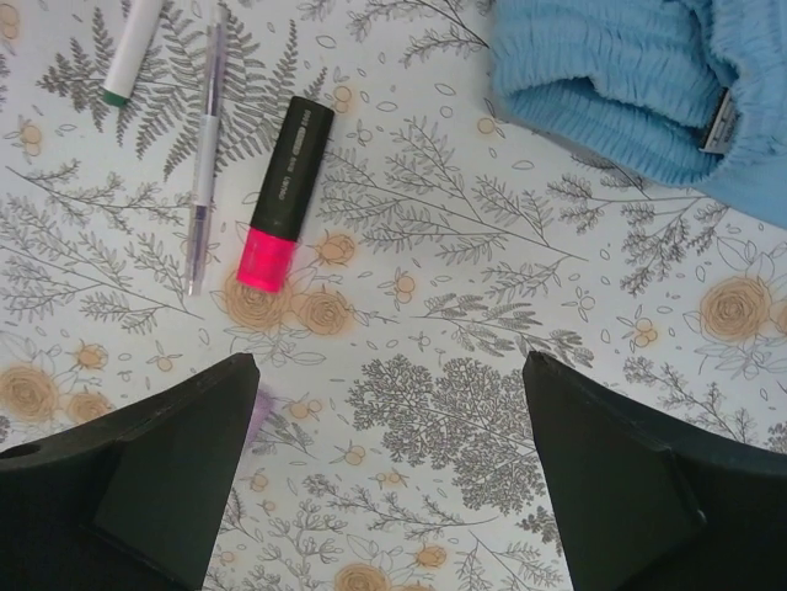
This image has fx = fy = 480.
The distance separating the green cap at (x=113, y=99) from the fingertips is 220 millimeters.
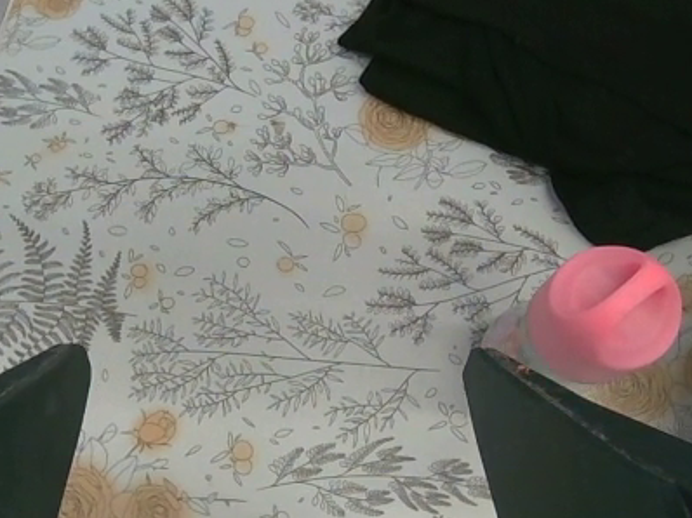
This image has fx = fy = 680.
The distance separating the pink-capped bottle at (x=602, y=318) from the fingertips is 117 millimeters.
